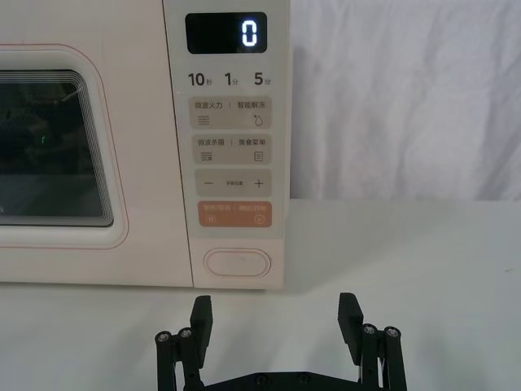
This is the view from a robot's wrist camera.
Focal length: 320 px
- the orange key at (234,217) actual length (centimeters): 6
- the button at (237,262) maximum length (centimeters): 6
- distance camera to the button at (237,262) (centimeters): 28
- depth reading for the orange key at (234,217) (centimeters): 26
